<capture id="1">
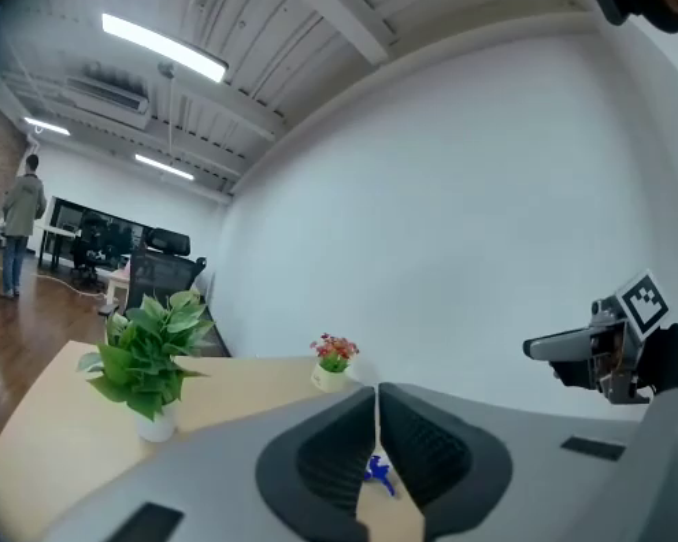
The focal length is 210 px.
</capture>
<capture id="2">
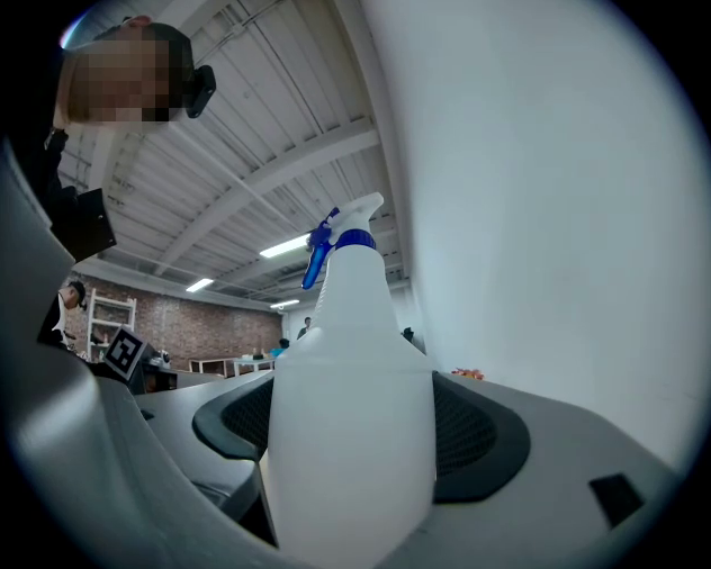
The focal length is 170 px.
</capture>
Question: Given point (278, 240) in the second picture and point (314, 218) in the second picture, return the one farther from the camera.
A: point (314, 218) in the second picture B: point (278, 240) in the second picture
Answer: B

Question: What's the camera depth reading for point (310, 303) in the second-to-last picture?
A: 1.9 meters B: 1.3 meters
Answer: B

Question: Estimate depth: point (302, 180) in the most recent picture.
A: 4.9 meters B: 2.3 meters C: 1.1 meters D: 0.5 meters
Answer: B

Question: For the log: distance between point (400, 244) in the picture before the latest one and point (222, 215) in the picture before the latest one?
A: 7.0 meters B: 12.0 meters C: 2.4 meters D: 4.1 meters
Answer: A

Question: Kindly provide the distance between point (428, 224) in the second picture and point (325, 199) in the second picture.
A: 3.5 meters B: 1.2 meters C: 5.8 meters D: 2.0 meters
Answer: D

